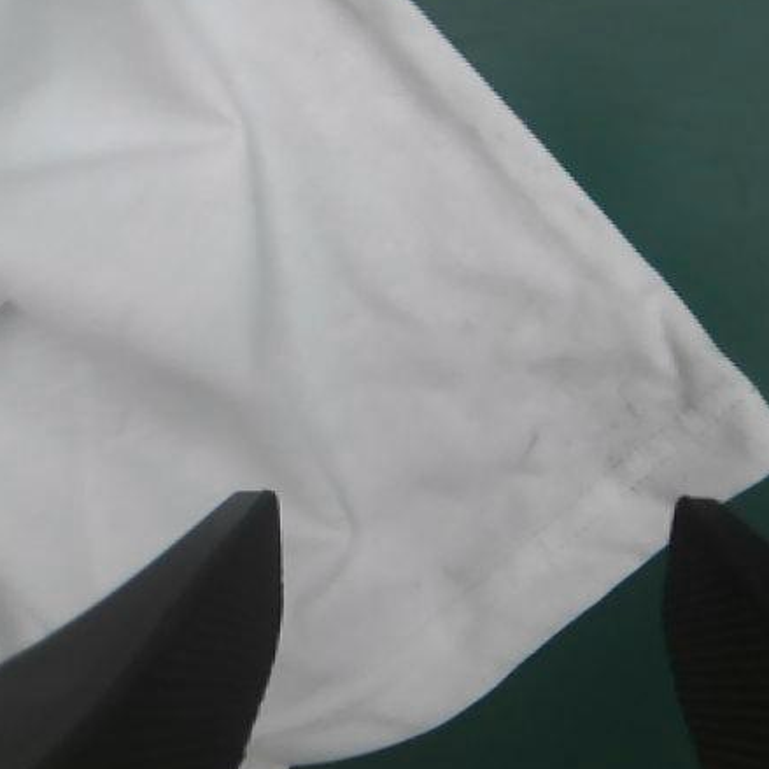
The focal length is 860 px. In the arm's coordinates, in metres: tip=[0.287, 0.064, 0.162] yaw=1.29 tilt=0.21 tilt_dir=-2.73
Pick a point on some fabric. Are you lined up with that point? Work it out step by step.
Fabric: at (239, 239)
Going straight down, the gripper lands at: (515, 399)
Error right in the image ~ -0.065 m
Error up in the image ~ 0.034 m
Image right, in the arm's axes = (cos(yaw), sin(yaw)) = (cos(1.29), sin(1.29)) = (0.277, 0.961)
Image up, in the arm's axes = (-sin(yaw), cos(yaw)) = (-0.961, 0.277)
Move = error right * image right + error up * image up = -0.065 * (0.277, 0.961) + 0.034 * (-0.961, 0.277) = (-0.051, -0.053) m
New position = tip + move = (0.287, 0.064) + (-0.051, -0.053) = (0.236, 0.011) m
Length of the move = sqrt((-0.051)**2 + (-0.053)**2) = 0.074 m
Lined up (within 0.02 m)? 0.074 >= 0.02, so no
